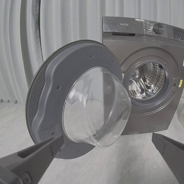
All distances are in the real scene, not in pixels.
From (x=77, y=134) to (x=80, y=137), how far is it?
0.039 feet

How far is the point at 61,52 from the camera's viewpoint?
21.0 centimetres

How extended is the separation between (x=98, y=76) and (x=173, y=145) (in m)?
0.245

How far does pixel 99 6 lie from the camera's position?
723 mm

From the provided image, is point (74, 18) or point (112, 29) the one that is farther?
point (74, 18)

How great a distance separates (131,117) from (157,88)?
0.292 meters

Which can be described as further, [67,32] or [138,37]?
[67,32]

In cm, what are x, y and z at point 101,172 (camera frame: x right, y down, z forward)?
(4.3, 50.6, 48.1)

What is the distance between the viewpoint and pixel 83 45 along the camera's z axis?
0.774 feet

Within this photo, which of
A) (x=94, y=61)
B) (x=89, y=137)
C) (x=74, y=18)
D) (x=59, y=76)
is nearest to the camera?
(x=59, y=76)

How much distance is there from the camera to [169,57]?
0.412 meters

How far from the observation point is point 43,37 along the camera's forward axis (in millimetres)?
884

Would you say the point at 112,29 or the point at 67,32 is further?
the point at 67,32

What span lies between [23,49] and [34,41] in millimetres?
159

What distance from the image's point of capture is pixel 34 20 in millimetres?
803

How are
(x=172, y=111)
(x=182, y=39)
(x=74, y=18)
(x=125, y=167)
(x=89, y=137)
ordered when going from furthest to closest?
(x=74, y=18) → (x=172, y=111) → (x=125, y=167) → (x=182, y=39) → (x=89, y=137)

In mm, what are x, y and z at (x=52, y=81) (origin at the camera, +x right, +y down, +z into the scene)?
(-87, -22, 199)

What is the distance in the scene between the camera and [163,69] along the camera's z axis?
46.9cm

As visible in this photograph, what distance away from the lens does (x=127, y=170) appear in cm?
46.3

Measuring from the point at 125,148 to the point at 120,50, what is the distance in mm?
673

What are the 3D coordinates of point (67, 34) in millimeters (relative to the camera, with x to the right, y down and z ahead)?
(-284, -625, 912)

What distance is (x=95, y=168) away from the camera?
1.676ft

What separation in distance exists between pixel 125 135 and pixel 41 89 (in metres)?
0.752
